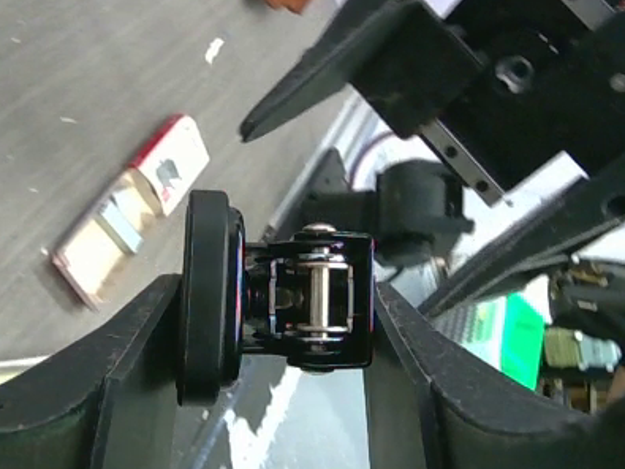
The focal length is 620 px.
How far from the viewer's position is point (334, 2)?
71.5 centimetres

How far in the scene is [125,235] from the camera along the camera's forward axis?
1.217 feet

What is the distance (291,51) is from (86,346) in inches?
21.62

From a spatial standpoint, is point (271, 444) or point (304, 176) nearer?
point (271, 444)

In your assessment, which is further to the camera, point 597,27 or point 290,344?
point 597,27

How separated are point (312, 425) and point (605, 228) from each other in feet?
1.37

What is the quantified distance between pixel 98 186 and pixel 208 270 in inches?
11.24

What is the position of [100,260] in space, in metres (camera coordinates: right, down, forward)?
(-0.125, 0.015, 0.359)

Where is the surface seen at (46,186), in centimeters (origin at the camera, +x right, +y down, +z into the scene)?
(-14.5, -2.6, 32.9)

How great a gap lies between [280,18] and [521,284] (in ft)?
1.38

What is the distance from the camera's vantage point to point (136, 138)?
39.6 cm

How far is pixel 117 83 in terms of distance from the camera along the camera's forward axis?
1.259 ft

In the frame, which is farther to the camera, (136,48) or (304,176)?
(304,176)

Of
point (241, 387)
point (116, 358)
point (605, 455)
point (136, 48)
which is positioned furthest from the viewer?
point (241, 387)

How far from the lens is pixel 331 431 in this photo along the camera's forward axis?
2.026 ft

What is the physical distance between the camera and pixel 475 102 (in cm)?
26.2

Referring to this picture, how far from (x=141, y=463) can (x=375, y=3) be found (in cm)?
18.1

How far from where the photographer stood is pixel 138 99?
40.0 centimetres

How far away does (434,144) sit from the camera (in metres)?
0.28

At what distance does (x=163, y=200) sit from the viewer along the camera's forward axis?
39.5 cm

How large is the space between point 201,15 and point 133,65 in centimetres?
9.9

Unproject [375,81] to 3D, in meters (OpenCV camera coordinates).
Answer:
(0.027, -0.066, 0.268)

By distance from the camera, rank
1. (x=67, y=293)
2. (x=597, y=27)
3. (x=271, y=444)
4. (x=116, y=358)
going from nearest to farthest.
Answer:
1. (x=116, y=358)
2. (x=597, y=27)
3. (x=67, y=293)
4. (x=271, y=444)
